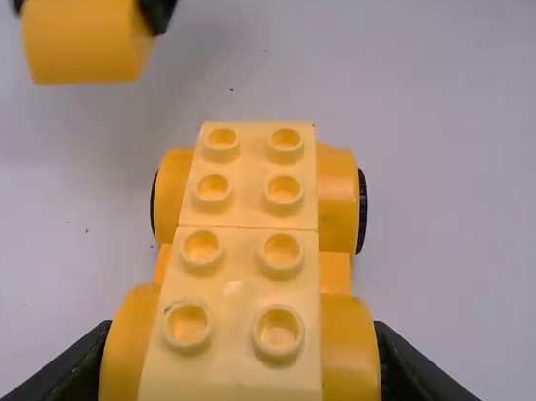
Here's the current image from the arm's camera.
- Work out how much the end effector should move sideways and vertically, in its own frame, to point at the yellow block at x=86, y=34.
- 4.0cm left / 7.0cm up
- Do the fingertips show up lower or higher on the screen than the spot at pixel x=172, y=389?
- Higher
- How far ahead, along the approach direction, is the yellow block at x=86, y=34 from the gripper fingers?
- 4.1cm
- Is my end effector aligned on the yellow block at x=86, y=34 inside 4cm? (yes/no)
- No
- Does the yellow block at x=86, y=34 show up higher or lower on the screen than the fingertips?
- Higher
